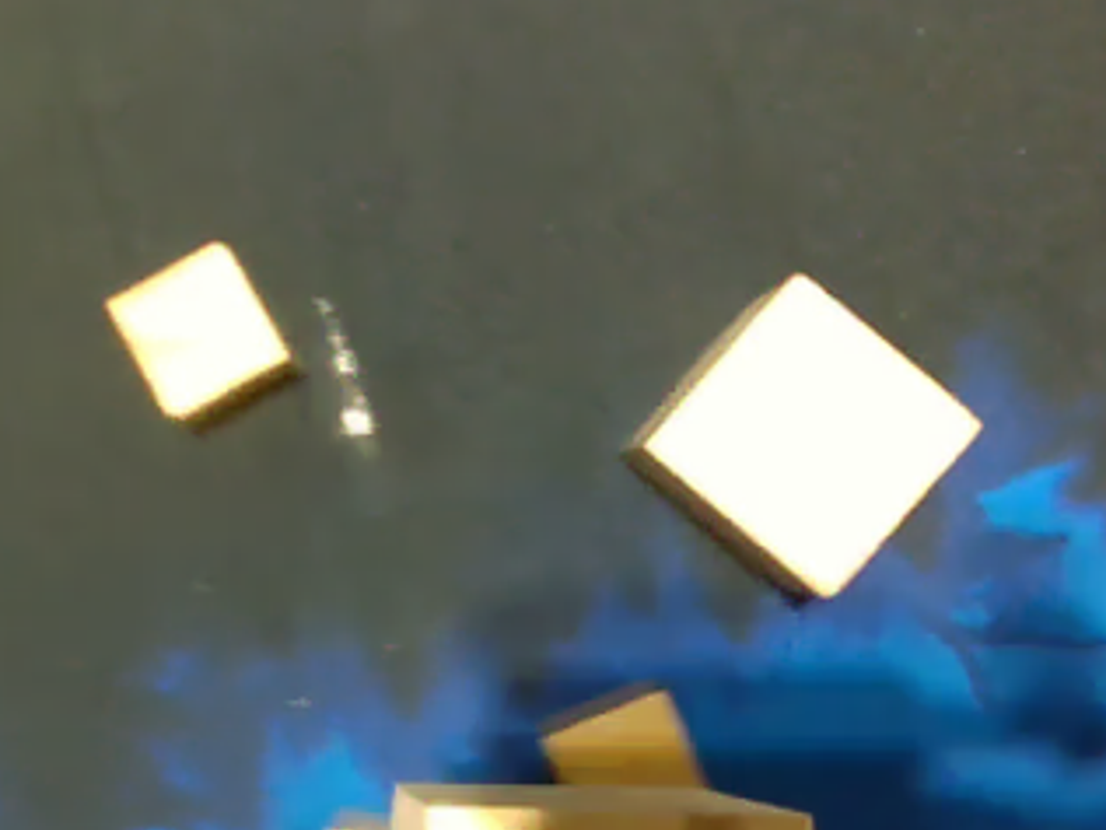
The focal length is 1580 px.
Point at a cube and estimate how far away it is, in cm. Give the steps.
Position in the image: (190, 316)
Edges: (166, 271), (236, 400)
Apparent span = √((236 - 166)² + (400 - 271)²) = 147 px
Physical span ≈ 3.3 cm
Distance from the camera = focal length × physical span / apparent span = 1580 × 3.3 / 147 = 35.5 cm
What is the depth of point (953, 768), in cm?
38.6
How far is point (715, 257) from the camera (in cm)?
38.2
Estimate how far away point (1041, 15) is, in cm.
37.5
